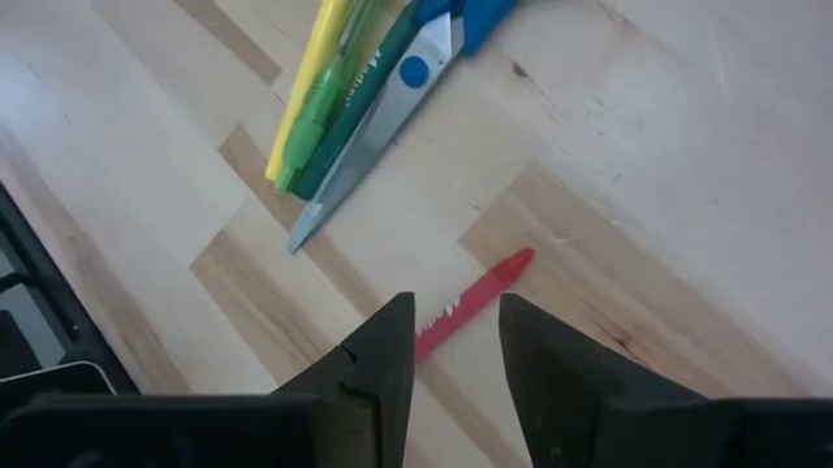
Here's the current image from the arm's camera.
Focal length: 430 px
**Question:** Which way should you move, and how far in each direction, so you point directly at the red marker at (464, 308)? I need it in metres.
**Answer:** The offset is 0.005m right and 0.016m down.

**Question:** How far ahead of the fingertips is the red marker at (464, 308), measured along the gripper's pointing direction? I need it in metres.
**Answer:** Approximately 0.026m.

